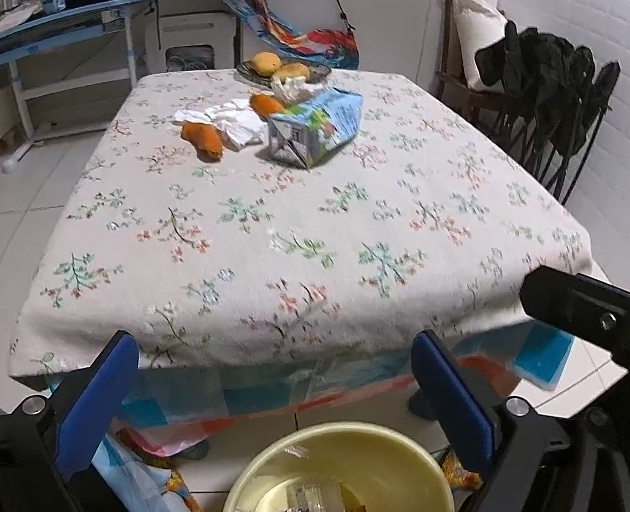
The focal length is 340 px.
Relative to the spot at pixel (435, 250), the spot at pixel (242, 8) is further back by 0.742 m.
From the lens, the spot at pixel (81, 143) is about 1.131 m away.
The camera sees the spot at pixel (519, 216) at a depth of 0.283 m.
